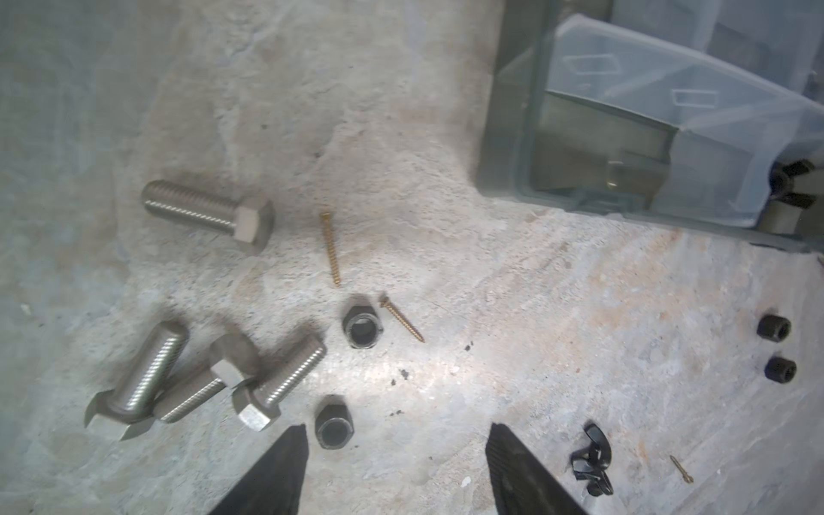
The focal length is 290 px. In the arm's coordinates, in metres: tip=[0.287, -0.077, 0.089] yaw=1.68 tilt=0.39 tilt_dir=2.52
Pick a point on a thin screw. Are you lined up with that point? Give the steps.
Thin screw: pixel (387, 304)
Where the gripper would land: (361, 347)
Error right in the picture ~ 0.017 m
Error up in the picture ~ 0.020 m
Picture right, in the arm's axes = (cos(yaw), sin(yaw)) = (cos(1.68), sin(1.68)) = (-0.109, 0.994)
Picture up, in the arm's axes = (-sin(yaw), cos(yaw)) = (-0.994, -0.109)
Move = error right * picture right + error up * picture up = 0.017 * (-0.109, 0.994) + 0.020 * (-0.994, -0.109) = (-0.022, 0.015) m
New position = tip + move = (0.287, -0.077) + (-0.022, 0.015) = (0.265, -0.062) m
Length of the move = sqrt((-0.022)**2 + 0.015**2) = 0.027 m
Lined up (within 0.02 m)? 0.027 >= 0.02, so no
